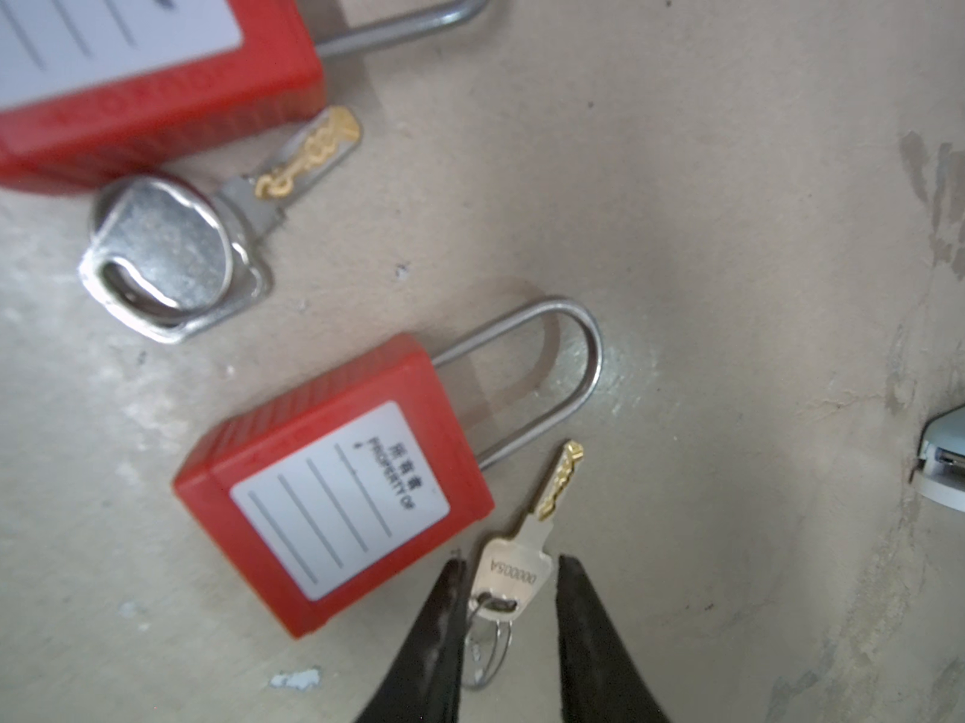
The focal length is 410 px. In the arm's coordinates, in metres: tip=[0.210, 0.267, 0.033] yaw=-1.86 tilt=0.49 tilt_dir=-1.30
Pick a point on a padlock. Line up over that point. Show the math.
Padlock: pixel (333, 483)
Going straight down, the gripper lands at: (478, 535)
Offset right in the picture ≈ -0.034 m
Offset up in the picture ≈ 0.033 m
Picture right, in the arm's axes = (cos(yaw), sin(yaw)) = (cos(-1.86), sin(-1.86)) = (-0.285, -0.958)
Picture up, in the arm's axes = (-sin(yaw), cos(yaw)) = (0.958, -0.285)
Move = offset right · picture right + offset up · picture up = -0.034 · (-0.285, -0.958) + 0.033 · (0.958, -0.285) = (0.041, 0.023) m
New position = tip + move = (0.210, 0.267) + (0.041, 0.023) = (0.251, 0.290) m
Distance to move = √(0.041² + 0.023²) = 0.047 m
Lined up before the move (within 0.02 m)? 0.047 ≥ 0.02, so no
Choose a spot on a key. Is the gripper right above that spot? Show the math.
Key: pixel (172, 269)
Going straight down, the gripper lands at: (478, 535)
Offset right in the picture ≈ -0.057 m
Offset up in the picture ≈ 0.069 m
Picture right, in the arm's axes = (cos(yaw), sin(yaw)) = (cos(-1.86), sin(-1.86)) = (-0.285, -0.958)
Picture up, in the arm's axes = (-sin(yaw), cos(yaw)) = (0.958, -0.285)
Move = offset right · picture right + offset up · picture up = -0.057 · (-0.285, -0.958) + 0.069 · (0.958, -0.285) = (0.082, 0.035) m
New position = tip + move = (0.210, 0.267) + (0.082, 0.035) = (0.292, 0.302) m
Distance to move = √(0.082² + 0.035²) = 0.089 m
Lined up (within 0.02 m)? 0.089 ≥ 0.02, so no
